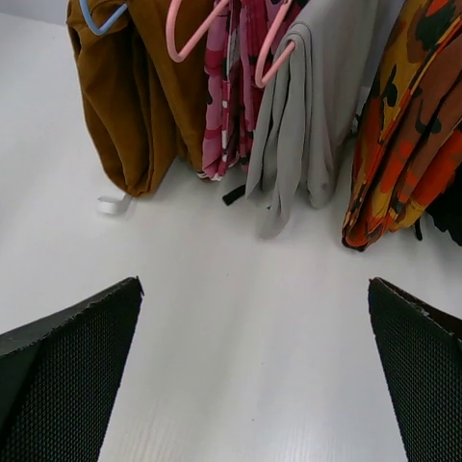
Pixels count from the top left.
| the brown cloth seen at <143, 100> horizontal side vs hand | left |
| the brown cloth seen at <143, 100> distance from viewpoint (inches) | 14.2 |
